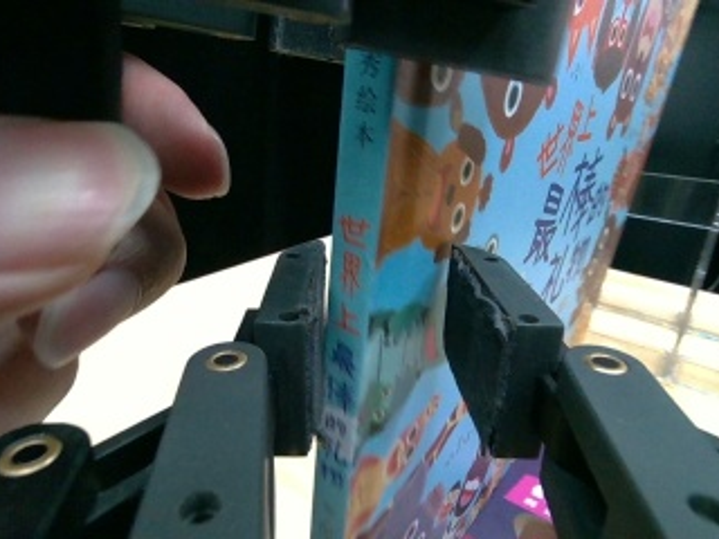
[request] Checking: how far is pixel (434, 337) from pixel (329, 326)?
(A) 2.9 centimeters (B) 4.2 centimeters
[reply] (B)
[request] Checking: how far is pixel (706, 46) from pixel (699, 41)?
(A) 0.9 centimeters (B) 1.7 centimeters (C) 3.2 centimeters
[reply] (C)
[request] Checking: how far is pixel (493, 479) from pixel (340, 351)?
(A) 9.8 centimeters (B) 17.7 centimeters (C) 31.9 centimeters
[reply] (B)
